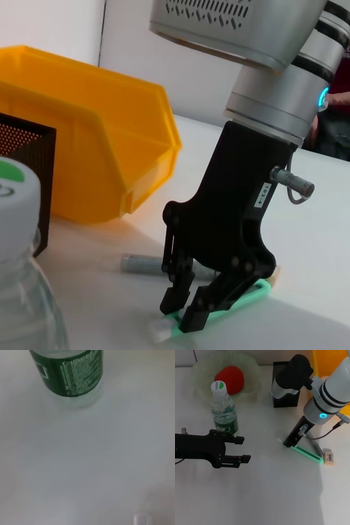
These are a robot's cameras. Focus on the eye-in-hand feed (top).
distance from camera to the spot at pixel x=290, y=100? Reply in plain English. Answer: Seen from the camera, the spot at pixel x=290, y=100 lies at a depth of 26.3 centimetres.
Need depth of the spot at pixel x=193, y=120 from the camera. Reply in plain English. Answer: The depth at the spot at pixel x=193, y=120 is 79.9 centimetres.
How far apart, point to point, are the spot at pixel x=234, y=310 and the spot at pixel x=193, y=120? Reply in plain English. Answer: Taking depth into account, the spot at pixel x=234, y=310 and the spot at pixel x=193, y=120 are 48.9 centimetres apart.
